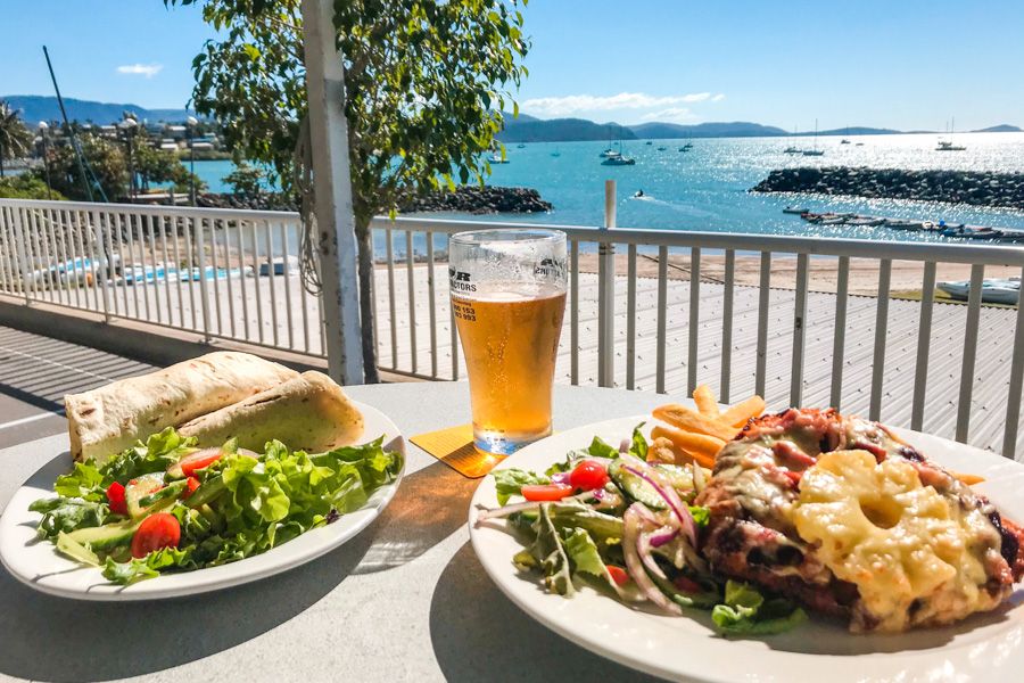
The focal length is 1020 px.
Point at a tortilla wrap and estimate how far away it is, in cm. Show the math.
Position in the image: (164, 401)
Edge pixels: (68, 433), (294, 371)
Span in the image = √((294 - 68)² + (433 - 371)²) = 234 px
Physical span ≈ 15.0 cm
Distance from the camera = focal length · physical span / span in the image = 1020 · 15.0 / 234 = 65.4 cm
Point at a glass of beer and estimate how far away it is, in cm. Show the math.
Position in the image: (510, 328)
Edge pixels: (508, 230), (510, 451)
Span in the image = √((510 - 508)² + (451 - 230)²) = 221 px
Physical span ≈ 14.4 cm
Distance from the camera = focal length · physical span / span in the image = 1020 · 14.4 / 221 = 66.5 cm
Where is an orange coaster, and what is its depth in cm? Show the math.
Position in the image: (457, 451)
Edge pixels: (410, 437), (493, 467)
Span in the image = √((493 - 410)² + (467 - 437)²) = 88 px
Physical span ≈ 6.1 cm
Distance from the camera = focal length · physical span / span in the image = 1020 · 6.1 / 88 = 70.7 cm
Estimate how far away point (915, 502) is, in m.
0.45
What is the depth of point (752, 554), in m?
0.46
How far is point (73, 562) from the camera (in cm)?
51.4
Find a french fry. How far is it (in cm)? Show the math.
Position in the image: (694, 421)
Edge pixels: (651, 411), (735, 434)
Span in the image = √((735 - 651)² + (434 - 411)²) = 87 px
Physical span ≈ 5.2 cm
Distance from the camera = focal length · physical span / span in the image = 1020 · 5.2 / 87 = 61.0 cm
